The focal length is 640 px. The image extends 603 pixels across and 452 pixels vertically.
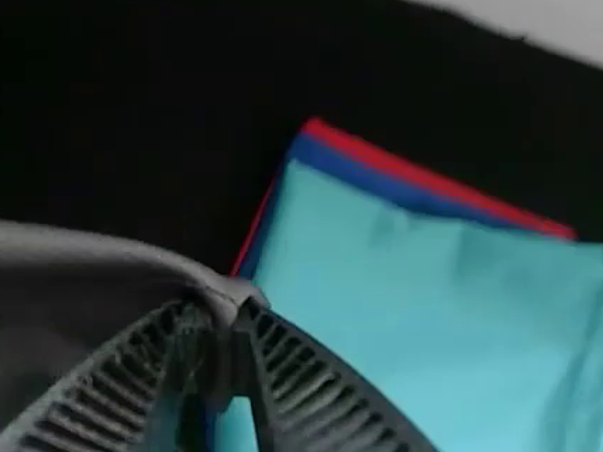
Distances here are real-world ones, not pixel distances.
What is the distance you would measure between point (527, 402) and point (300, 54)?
0.690ft

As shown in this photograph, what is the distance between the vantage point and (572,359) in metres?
0.30

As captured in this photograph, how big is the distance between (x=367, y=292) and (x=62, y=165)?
162 millimetres

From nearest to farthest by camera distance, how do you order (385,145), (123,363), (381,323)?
(123,363) → (381,323) → (385,145)

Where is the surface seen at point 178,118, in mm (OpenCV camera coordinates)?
(-65, -57, 332)

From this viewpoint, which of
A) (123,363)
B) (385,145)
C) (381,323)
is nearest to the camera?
(123,363)

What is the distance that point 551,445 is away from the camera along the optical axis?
29.2 centimetres

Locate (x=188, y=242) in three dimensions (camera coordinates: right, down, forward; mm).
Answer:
(-56, 8, 315)

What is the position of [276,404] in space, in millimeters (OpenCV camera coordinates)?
(-4, 27, 99)

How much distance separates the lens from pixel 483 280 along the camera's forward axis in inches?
11.99

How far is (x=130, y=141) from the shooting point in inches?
12.71

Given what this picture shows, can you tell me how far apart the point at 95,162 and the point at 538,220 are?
0.24 m

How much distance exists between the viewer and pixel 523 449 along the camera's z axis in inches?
11.30

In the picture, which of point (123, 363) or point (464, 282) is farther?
point (464, 282)

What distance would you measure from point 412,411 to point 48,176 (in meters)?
0.20

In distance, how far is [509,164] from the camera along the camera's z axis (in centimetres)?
37.0

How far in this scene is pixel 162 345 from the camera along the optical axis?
115 mm

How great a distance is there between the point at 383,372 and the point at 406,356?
0.50 inches

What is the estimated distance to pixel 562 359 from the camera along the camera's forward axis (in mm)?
305

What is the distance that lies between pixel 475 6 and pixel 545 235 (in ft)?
0.51

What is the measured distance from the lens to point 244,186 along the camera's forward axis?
33.0 cm

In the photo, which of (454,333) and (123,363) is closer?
(123,363)

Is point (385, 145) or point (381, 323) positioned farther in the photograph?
point (385, 145)
